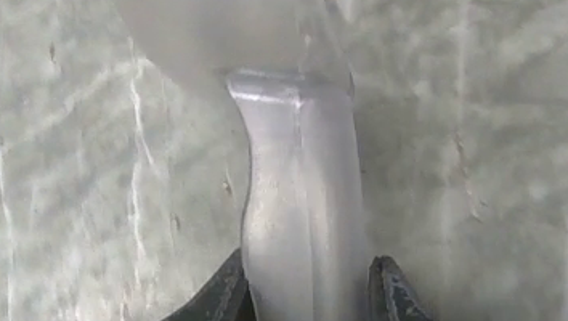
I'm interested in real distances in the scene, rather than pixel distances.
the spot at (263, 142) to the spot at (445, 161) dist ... 4.4 centimetres
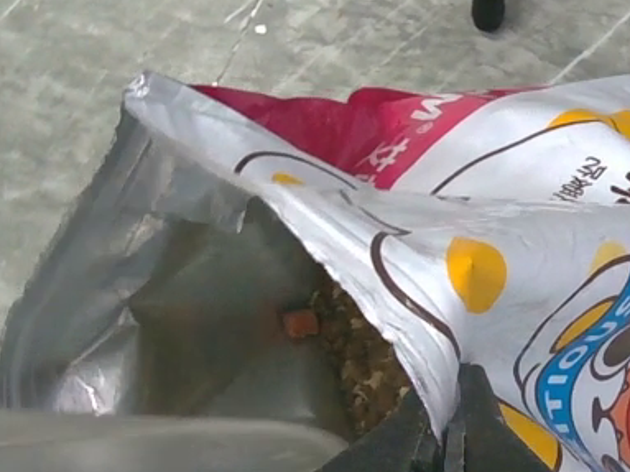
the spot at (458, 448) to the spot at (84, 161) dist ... 43.0 centimetres
